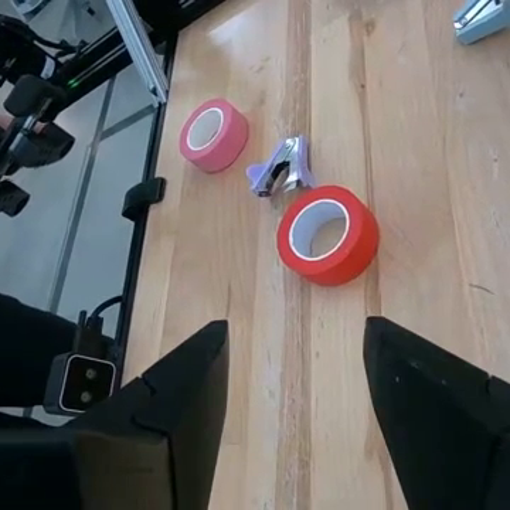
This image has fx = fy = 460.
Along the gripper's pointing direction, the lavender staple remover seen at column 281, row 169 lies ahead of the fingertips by 0.251 meters.
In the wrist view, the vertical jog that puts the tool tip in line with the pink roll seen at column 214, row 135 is 0.015 meters up.
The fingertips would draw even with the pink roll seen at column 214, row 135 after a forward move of 0.316 meters.
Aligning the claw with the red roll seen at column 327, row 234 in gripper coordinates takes 0.039 meters to the right and 0.035 meters down.
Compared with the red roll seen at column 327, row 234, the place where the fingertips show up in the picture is lower.
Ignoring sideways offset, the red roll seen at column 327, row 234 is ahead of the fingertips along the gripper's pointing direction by 0.190 meters.
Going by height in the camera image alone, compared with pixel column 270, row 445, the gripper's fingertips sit higher.
